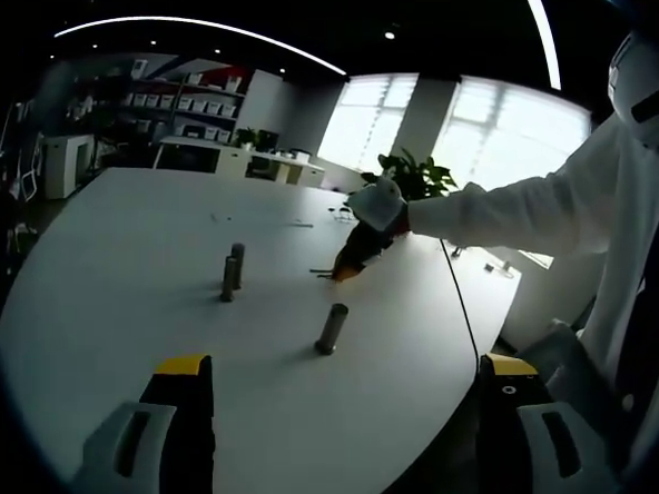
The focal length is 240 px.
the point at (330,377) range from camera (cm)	23.2
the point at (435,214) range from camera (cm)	33.8
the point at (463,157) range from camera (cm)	221.3
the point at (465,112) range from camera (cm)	212.2
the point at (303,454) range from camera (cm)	13.9
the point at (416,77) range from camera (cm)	262.3
